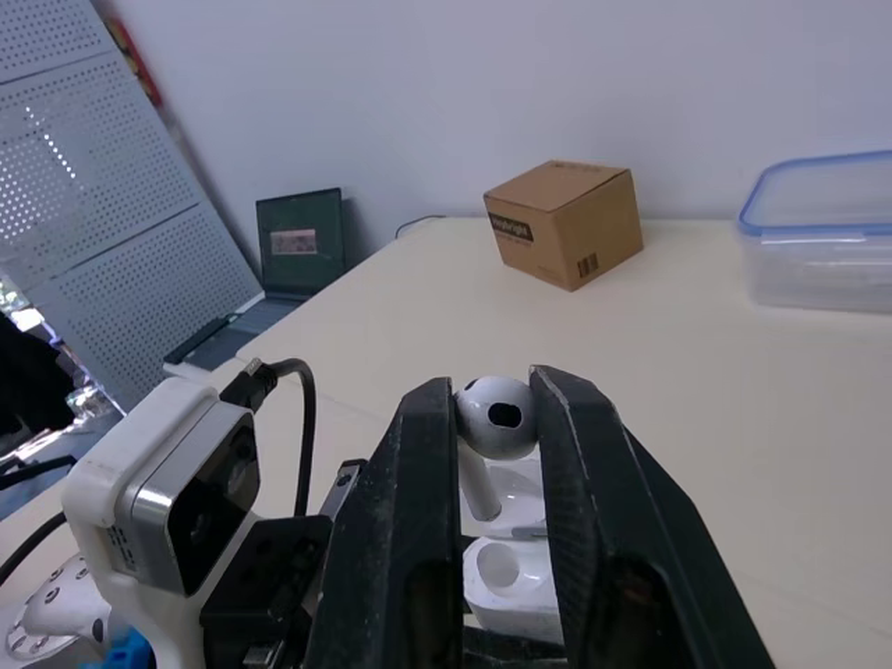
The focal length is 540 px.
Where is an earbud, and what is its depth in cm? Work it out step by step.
Position in the image: (496, 414)
Endpoints: (496, 377), (496, 459)
Apparent size = 459 - 377 = 82 px
True size ≈ 1.5 cm
Depth = focal length * true size / apparent size = 540 * 1.5 / 82 = 9.9 cm
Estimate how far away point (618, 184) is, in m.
0.538
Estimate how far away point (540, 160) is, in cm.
69.6
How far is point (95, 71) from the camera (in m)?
1.158
